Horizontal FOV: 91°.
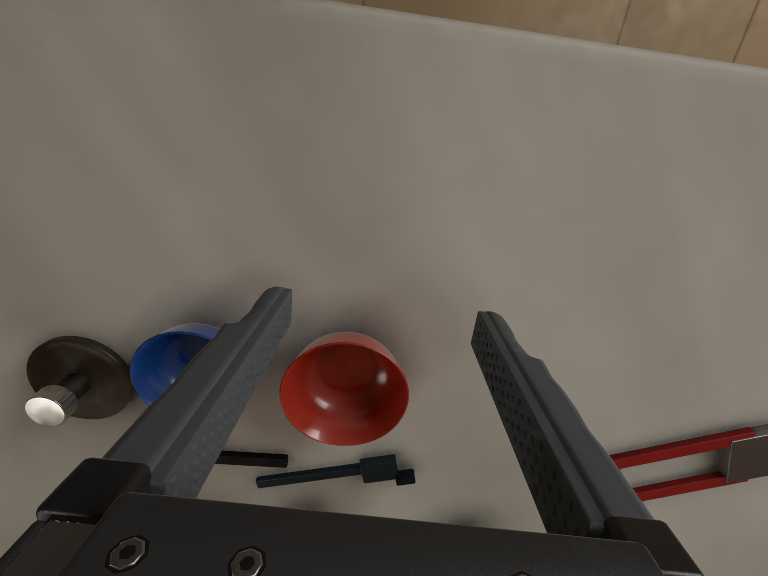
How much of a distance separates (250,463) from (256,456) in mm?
11

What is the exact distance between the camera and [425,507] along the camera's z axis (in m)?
0.509

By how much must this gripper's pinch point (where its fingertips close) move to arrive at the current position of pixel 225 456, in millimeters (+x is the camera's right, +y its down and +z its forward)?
(-188, 187, 280)

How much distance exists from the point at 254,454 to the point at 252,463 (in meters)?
0.010

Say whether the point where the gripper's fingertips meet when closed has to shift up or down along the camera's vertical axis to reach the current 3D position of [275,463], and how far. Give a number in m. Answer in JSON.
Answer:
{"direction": "down", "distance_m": 0.198}

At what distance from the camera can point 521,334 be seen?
40.7cm

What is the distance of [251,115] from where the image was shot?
31.3 cm

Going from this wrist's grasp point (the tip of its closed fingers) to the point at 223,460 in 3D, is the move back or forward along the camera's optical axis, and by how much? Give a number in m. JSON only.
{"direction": "forward", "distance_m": 0.282}

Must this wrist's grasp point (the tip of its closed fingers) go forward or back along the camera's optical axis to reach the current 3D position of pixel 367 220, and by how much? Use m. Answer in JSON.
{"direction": "forward", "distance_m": 0.184}

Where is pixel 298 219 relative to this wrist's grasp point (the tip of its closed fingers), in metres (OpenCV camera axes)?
(-0.079, -0.076, 0.181)

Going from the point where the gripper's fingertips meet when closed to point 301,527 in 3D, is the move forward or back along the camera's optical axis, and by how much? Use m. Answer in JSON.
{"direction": "back", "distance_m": 0.113}

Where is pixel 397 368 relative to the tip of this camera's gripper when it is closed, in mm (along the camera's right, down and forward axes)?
(13, 62, 184)

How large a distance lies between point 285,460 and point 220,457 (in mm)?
76

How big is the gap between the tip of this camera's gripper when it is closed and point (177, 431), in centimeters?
9.9

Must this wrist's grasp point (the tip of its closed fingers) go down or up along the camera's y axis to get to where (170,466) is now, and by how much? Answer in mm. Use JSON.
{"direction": "down", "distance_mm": 22}

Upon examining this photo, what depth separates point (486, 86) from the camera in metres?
0.311

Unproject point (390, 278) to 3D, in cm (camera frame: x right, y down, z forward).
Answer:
(0.6, -0.9, 37.6)

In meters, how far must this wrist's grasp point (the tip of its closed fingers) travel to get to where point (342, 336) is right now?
0.194

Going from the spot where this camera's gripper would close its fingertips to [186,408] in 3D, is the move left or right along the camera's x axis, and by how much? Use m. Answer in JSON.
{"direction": "left", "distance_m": 0.045}

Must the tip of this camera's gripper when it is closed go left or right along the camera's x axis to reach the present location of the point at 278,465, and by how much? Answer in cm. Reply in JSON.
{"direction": "left", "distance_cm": 12.7}
